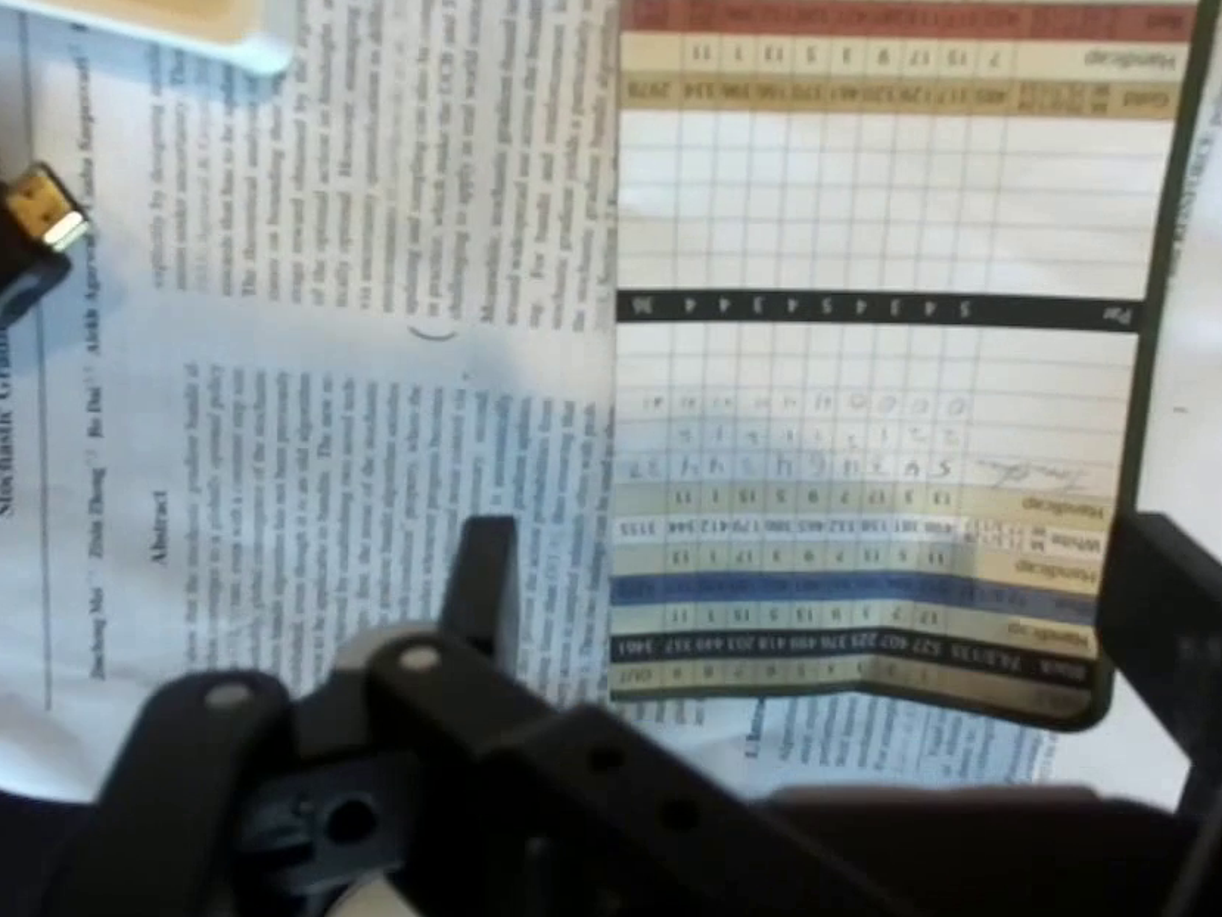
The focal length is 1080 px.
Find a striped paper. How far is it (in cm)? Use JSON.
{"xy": [873, 196], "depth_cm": 20.2}
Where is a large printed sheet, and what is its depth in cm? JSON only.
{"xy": [372, 404], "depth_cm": 21.1}
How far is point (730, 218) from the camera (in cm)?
20.2
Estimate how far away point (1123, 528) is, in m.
0.16
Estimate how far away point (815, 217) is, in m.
0.20
